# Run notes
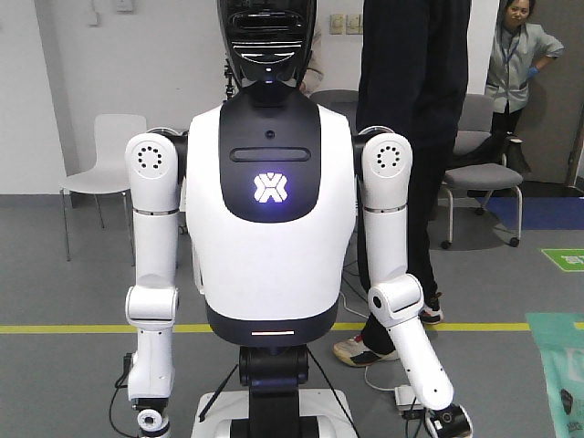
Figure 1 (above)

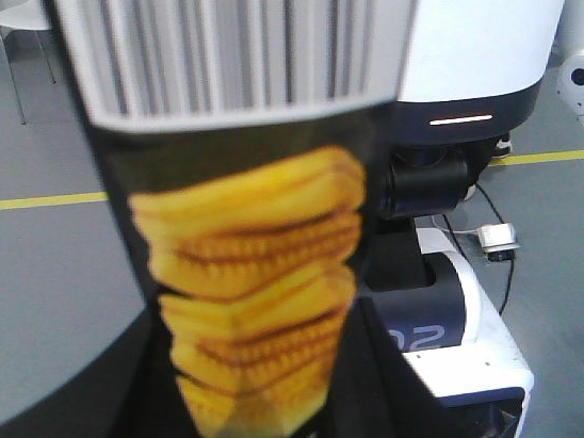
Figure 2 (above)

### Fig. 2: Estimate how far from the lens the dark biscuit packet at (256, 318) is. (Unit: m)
0.07

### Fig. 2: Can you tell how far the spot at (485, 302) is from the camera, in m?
1.10

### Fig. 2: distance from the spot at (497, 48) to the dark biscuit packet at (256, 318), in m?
0.63

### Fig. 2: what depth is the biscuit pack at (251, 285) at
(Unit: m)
0.07

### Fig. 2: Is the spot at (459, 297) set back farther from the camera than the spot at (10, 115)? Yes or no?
no

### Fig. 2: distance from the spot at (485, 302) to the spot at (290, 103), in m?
1.13

